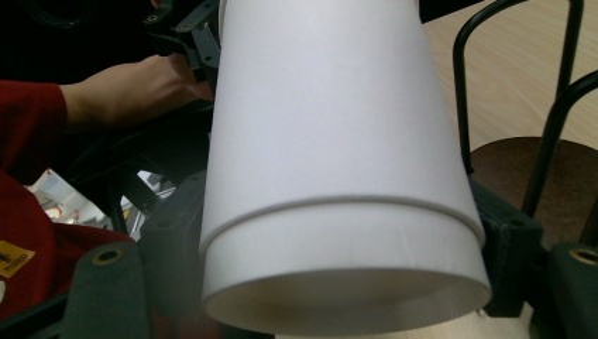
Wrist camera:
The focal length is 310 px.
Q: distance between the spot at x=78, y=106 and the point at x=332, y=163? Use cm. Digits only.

45.7

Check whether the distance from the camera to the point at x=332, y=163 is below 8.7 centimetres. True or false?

true

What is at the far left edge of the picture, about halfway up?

It is a person's arm in a red sleeve.

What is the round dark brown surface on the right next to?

Curved black metal bars.

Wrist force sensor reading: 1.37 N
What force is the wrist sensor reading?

The wrist force sensor reads 1.37 N.

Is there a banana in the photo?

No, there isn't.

